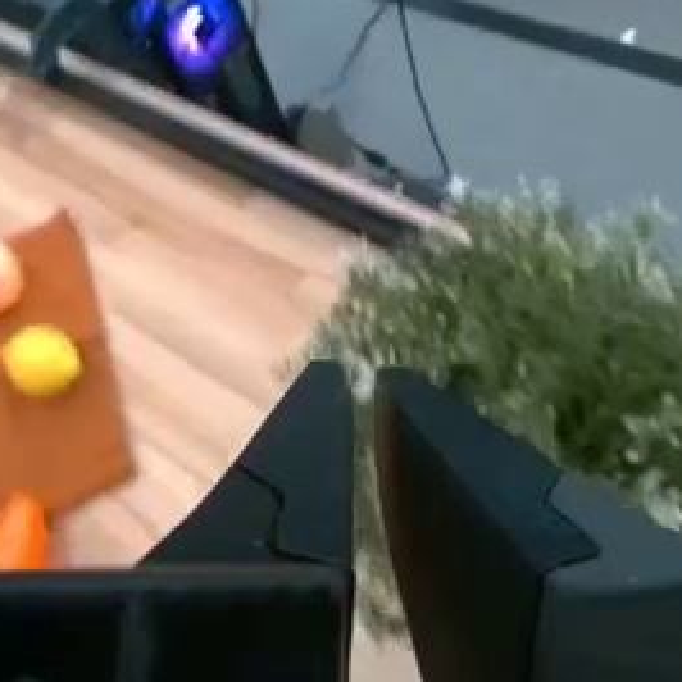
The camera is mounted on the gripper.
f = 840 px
Prompt: From this camera angle, which side of the lemon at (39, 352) should you avoid searching to find the bushy green potted plant: right or left?
Response: Left

Prompt: If the lemon were knocked directly away from the bushy green potted plant, would it slide toward the left or right edge of the picture?
Response: Left

Prompt: If both were the same real size, which would look bigger in the photo: the lemon or the bushy green potted plant?
Response: The bushy green potted plant

